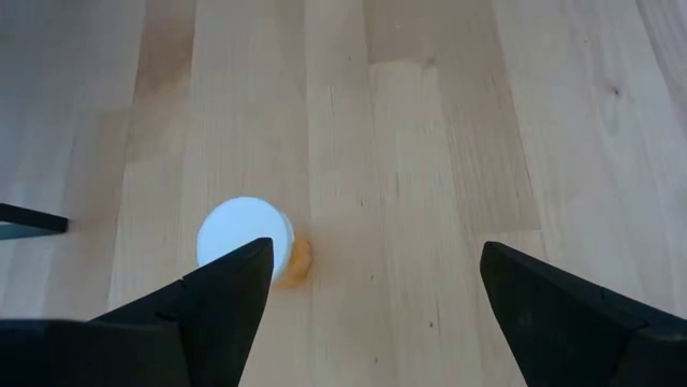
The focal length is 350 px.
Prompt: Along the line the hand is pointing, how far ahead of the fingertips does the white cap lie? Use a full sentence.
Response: The white cap lies ahead of the gripper tips, along the gripper axis, by 55 mm.

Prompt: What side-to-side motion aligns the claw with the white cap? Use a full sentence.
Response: Taken left-right from the claw, the white cap is located 59 mm left.

